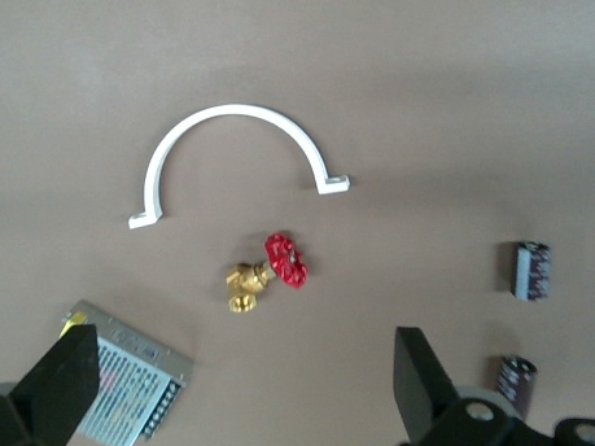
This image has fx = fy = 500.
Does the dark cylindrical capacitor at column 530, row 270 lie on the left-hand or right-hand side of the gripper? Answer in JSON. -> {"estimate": "right"}
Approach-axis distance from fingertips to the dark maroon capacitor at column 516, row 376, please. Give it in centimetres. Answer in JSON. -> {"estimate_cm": 28.0}
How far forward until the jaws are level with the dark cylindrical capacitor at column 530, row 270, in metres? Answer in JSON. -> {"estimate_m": 0.268}
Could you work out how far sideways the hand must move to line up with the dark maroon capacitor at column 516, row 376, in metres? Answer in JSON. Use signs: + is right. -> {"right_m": 0.229}
